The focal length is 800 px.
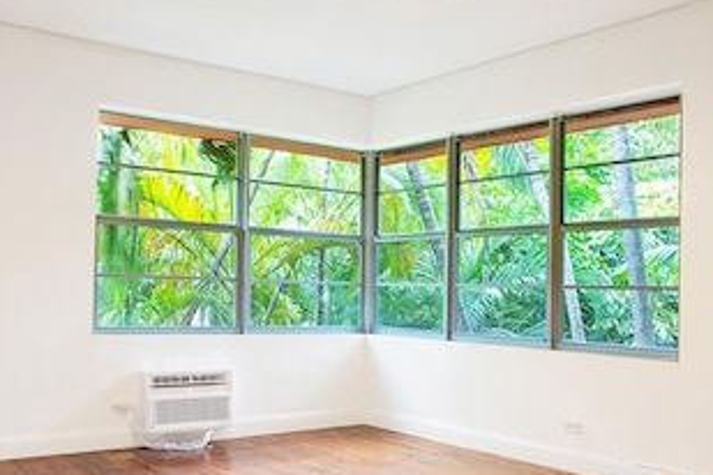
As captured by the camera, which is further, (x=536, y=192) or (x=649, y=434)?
(x=536, y=192)

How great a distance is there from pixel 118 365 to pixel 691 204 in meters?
3.76

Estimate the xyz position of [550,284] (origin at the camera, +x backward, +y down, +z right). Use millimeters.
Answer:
(-5277, 324, 1282)

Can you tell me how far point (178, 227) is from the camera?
19.2 feet

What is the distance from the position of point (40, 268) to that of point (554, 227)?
11.0ft

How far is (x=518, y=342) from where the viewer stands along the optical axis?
5510mm

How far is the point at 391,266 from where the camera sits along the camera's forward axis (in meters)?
6.69

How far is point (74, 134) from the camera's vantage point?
534cm

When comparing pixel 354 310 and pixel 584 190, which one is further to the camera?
pixel 354 310

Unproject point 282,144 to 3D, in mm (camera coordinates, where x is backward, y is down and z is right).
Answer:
(-6463, -727, -590)

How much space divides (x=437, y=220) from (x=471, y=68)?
1181 mm

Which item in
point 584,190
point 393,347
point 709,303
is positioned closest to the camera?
point 709,303

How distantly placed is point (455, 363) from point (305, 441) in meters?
1.26

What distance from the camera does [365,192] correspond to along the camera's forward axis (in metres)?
6.91

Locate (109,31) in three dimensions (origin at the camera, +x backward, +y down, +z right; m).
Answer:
(-5.23, -1.30, -1.57)

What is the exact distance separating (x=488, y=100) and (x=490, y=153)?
399mm

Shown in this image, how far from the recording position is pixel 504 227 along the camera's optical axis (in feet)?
18.8

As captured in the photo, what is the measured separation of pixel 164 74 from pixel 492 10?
2375 millimetres

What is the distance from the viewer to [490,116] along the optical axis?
573 centimetres

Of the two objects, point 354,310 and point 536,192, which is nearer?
point 536,192

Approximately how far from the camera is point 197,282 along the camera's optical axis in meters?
5.95

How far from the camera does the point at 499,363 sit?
5.48m

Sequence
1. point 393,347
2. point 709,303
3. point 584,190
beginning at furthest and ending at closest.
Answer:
point 393,347
point 584,190
point 709,303
